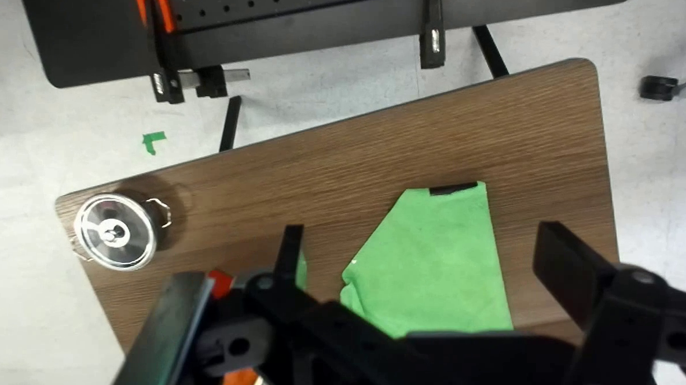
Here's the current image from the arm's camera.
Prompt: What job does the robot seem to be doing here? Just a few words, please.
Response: Possibly handling or folding a cloth

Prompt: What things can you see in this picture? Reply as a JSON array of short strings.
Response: ["wooden table", "small metal pot with a lid", "green cloth", "black gripper parts", "black perforated surface", "green tape on the floor", "pale floor"]

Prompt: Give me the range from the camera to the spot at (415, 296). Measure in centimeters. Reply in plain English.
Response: From where the picture was taken, the spot at (415, 296) is about 49.5 centimetres away.

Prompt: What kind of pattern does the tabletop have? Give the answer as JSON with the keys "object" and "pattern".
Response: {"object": "tabletop", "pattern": "wood grain"}

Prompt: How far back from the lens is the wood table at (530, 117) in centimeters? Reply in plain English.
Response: The wood table at (530, 117) appears at a camera distance of 41.5 centimetres.

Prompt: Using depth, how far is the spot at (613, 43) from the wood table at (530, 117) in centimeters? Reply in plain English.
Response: Between the spot at (613, 43) and the wood table at (530, 117), the distance is 76.8 centimetres.

